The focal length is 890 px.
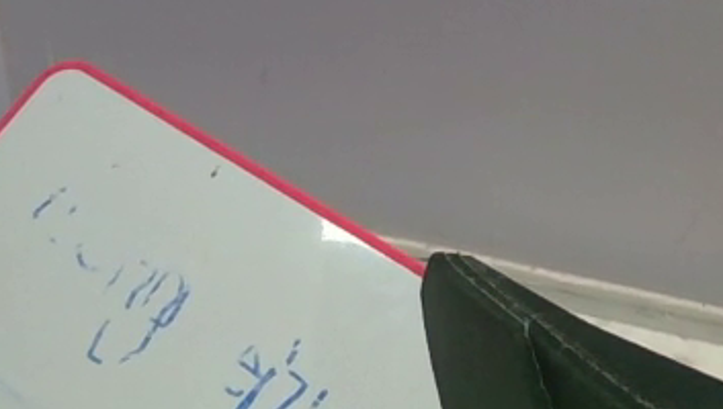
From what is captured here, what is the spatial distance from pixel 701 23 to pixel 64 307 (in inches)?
15.63

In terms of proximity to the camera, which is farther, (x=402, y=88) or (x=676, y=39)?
(x=402, y=88)

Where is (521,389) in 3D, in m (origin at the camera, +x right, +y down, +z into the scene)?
(0.018, 0.022, 0.110)

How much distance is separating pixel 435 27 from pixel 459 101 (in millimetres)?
58

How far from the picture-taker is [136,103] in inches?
19.87

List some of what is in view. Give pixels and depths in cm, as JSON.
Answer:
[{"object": "pink-edged whiteboard", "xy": [146, 377], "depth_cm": 43.6}]

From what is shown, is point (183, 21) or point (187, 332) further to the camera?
point (183, 21)

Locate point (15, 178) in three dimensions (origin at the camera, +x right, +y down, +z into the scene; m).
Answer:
(-0.203, -0.015, 0.496)

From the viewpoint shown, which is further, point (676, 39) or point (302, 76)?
point (302, 76)

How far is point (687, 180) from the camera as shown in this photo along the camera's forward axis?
62.5cm

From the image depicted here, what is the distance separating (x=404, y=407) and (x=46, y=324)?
0.192 metres

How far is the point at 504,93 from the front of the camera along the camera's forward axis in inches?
23.82

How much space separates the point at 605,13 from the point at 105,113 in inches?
11.92

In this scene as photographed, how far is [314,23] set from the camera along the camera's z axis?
595mm

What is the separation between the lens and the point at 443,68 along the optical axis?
602 millimetres

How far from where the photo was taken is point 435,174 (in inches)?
26.10

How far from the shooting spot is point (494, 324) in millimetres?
120

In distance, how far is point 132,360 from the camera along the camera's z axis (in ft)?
1.447
